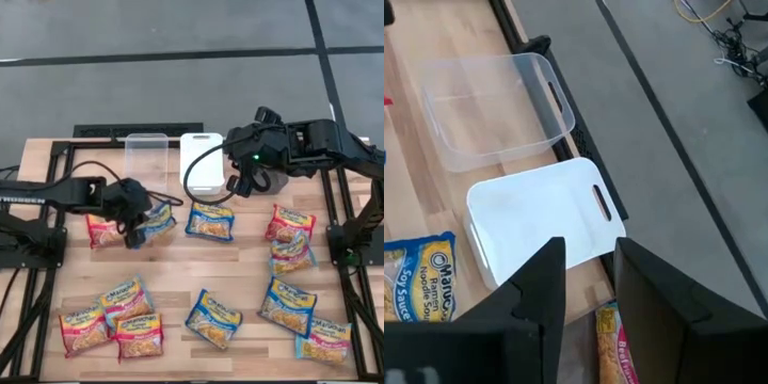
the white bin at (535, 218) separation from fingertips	40.8 cm
